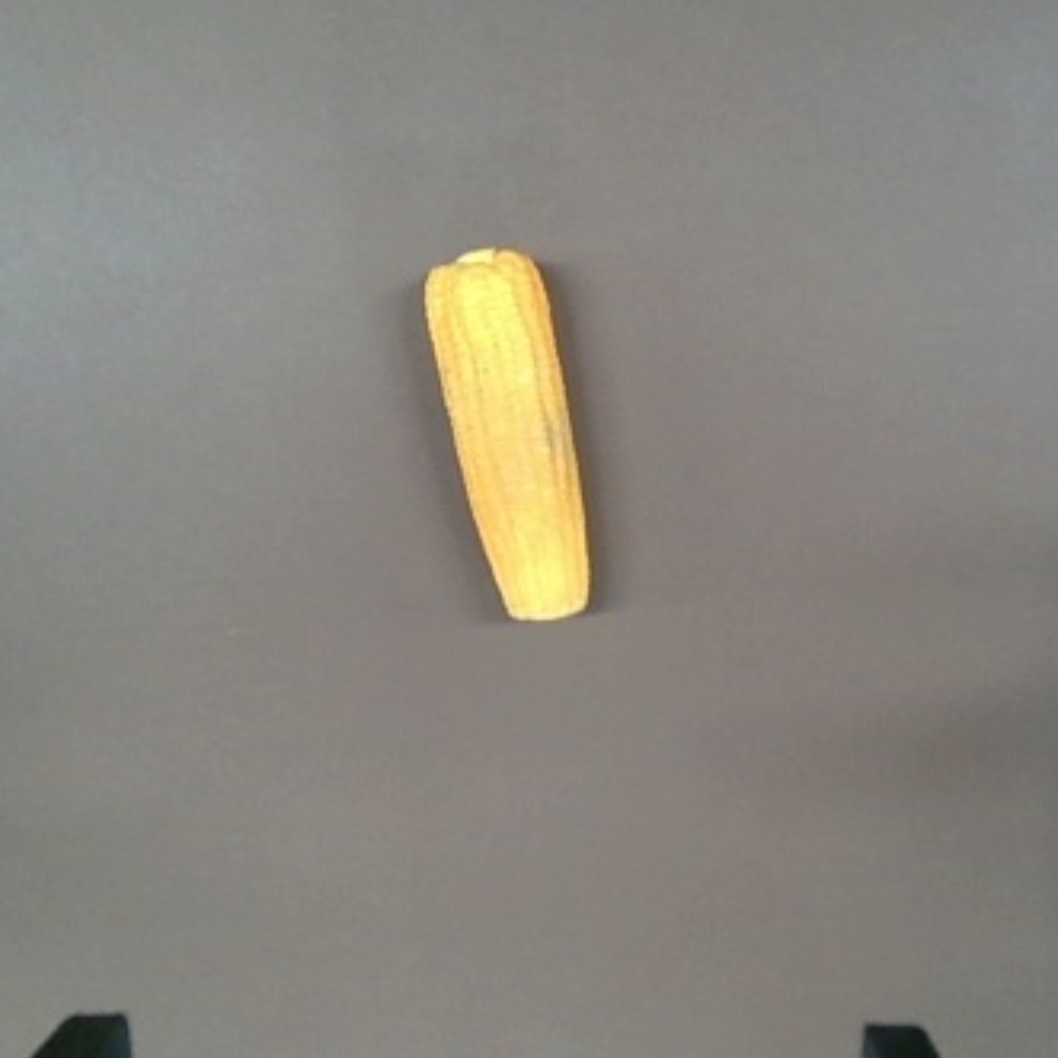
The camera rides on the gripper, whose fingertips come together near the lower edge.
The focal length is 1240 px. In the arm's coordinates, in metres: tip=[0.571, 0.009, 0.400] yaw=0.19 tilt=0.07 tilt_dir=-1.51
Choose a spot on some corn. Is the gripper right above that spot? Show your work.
Corn: pixel (487, 302)
Spot straight below the gripper: (563, 581)
Error right in the image ≈ -0.029 m
Error up in the image ≈ 0.116 m
Image right, in the arm's axes = (cos(yaw), sin(yaw)) = (cos(0.19), sin(0.19)) = (0.982, 0.189)
Image up, in the arm's axes = (-sin(yaw), cos(yaw)) = (-0.189, 0.982)
Move = error right × image right + error up × image up = -0.029 × (0.982, 0.189) + 0.116 × (-0.189, 0.982) = (-0.050, 0.108) m
Goal = tip + move = (0.571, 0.009) + (-0.050, 0.108) = (0.521, 0.117) m
Distance to move = √((-0.050)² + 0.108²) = 0.119 m
Lined up (within 0.02 m)? 0.119 ≥ 0.02, so no
